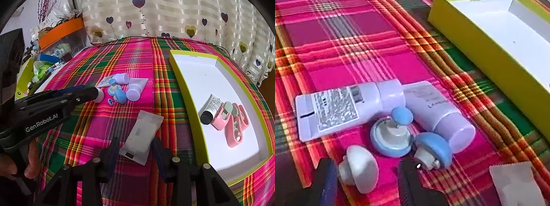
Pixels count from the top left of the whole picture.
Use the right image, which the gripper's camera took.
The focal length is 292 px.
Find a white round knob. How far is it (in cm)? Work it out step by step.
Position in the image: (358, 167)
Edge pixels: (351, 185), (370, 152)
Size in pixels = √((370 - 351)² + (185 - 152)²) = 38 px
Real size ≈ 2.0 cm
Distance = focal length × real size / size in pixels = 292 × 2.0 / 38 = 15.4 cm
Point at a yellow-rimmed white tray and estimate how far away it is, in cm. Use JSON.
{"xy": [528, 92], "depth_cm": 20.7}
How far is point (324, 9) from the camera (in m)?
0.29
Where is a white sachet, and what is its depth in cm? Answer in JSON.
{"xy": [521, 198], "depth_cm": 15.7}
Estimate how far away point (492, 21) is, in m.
0.32
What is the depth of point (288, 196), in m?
0.15
